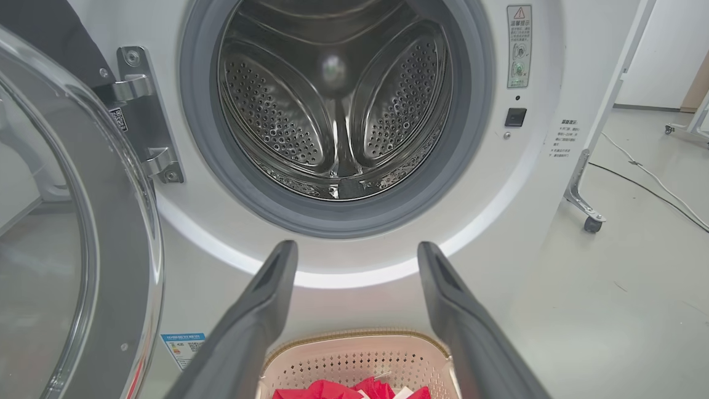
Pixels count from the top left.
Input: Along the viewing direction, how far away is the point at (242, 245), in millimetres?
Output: Depth: 386 millimeters.
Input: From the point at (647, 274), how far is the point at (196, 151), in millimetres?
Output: Approximately 1096 millimeters.
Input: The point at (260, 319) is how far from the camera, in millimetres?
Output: Around 74 millimeters.
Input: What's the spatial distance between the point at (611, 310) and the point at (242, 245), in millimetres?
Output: Just about 818 millimeters.
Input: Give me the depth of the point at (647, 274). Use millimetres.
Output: 765 millimeters or so.
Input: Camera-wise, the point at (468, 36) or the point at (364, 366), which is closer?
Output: The point at (468, 36) is closest.
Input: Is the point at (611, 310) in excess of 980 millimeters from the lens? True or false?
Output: False.
